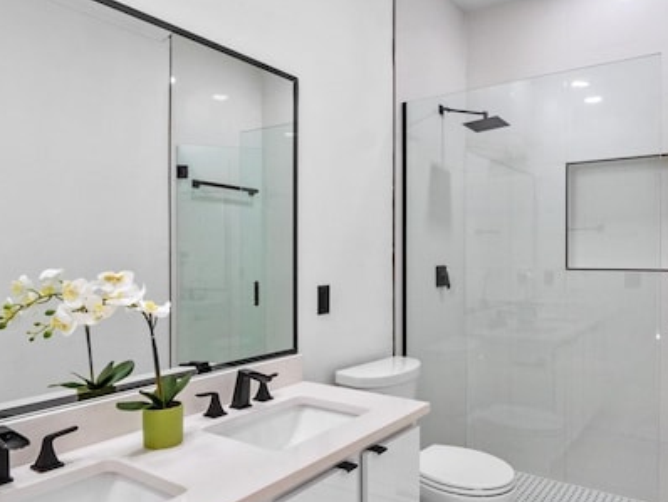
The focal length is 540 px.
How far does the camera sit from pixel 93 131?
4.74ft

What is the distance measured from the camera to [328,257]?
7.53 ft

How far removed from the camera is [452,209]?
286 cm

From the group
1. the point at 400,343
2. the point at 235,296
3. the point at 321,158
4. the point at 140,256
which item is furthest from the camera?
the point at 400,343

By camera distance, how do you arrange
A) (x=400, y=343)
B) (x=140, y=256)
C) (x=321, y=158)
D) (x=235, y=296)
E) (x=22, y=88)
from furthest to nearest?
(x=400, y=343) > (x=321, y=158) > (x=235, y=296) > (x=140, y=256) > (x=22, y=88)

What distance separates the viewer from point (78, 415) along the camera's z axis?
1355 millimetres

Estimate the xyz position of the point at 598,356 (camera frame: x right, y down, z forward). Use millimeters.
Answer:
(1272, 509, 2550)

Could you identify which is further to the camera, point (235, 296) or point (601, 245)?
point (601, 245)

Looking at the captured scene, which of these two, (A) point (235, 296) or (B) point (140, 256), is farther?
(A) point (235, 296)

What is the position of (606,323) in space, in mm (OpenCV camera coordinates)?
(1291, 342, 2509)

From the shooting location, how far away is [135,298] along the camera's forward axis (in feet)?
4.48

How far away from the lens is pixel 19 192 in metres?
1.29

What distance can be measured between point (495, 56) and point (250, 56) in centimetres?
197

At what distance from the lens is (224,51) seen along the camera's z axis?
6.00 ft

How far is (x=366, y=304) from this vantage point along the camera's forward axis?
254cm

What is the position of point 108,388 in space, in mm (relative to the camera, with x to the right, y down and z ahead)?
(-583, 358, 1430)

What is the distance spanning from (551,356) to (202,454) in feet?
6.29

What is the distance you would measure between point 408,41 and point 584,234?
1.35 m

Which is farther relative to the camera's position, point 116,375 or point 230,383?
point 230,383

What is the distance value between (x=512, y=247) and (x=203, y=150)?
1633mm

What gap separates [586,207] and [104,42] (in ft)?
7.29

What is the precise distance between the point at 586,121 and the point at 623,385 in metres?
1.27

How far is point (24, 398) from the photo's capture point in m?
1.31
